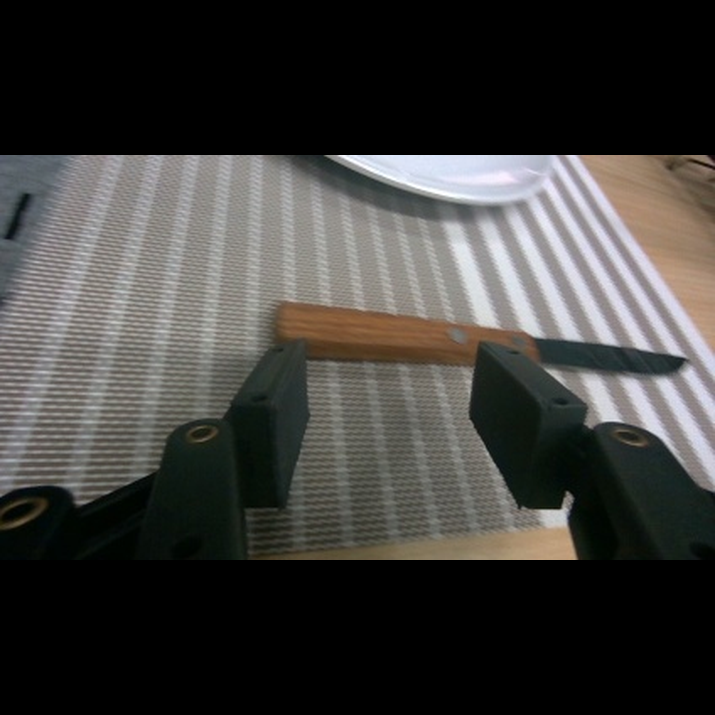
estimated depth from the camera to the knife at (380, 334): 122 mm.
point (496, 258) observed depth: 178 mm.
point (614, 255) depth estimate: 218 mm.
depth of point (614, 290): 197 mm.
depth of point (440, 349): 128 mm.
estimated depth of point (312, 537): 92 mm.
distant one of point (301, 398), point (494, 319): Point (494, 319).
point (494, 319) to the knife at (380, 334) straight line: 61 mm.
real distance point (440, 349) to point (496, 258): 78 mm.
